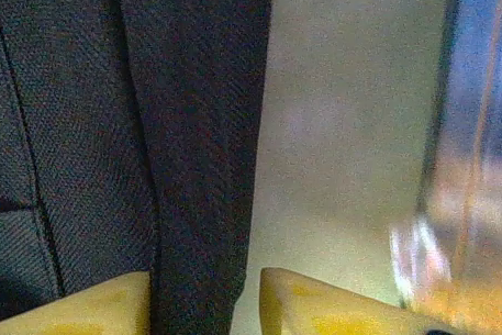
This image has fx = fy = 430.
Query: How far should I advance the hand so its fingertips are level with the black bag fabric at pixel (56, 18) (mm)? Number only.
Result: 50
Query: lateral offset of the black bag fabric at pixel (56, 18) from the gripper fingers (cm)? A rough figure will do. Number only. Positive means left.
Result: 4
